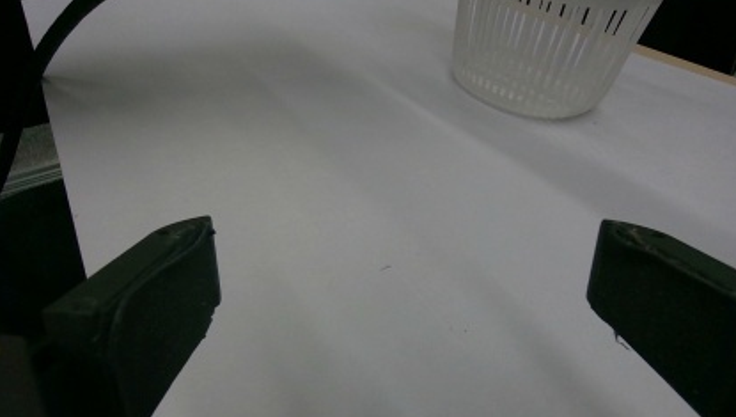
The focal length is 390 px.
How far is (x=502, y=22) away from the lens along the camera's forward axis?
0.866 ft

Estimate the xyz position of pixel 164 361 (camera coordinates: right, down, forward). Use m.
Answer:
(-0.036, 0.027, 0.068)

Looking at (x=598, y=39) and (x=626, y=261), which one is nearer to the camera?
(x=626, y=261)

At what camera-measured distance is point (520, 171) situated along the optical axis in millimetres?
249

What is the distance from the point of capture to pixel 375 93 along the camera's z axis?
1.054 ft

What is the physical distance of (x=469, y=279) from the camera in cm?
18.6

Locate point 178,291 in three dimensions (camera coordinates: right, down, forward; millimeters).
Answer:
(-35, 16, 72)

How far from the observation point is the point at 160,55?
14.27 inches

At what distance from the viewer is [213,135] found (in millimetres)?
269

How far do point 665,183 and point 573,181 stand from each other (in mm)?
61

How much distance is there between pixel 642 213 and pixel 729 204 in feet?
0.192

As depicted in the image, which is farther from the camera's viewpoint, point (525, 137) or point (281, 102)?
point (281, 102)

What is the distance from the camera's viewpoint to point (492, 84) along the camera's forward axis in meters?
0.295

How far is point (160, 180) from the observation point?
233mm

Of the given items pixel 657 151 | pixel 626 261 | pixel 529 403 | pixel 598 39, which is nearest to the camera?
pixel 626 261

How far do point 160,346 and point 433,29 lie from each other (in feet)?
1.495

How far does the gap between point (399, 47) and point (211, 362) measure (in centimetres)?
34.7

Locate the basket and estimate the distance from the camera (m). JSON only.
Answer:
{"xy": [548, 52], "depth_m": 0.260}
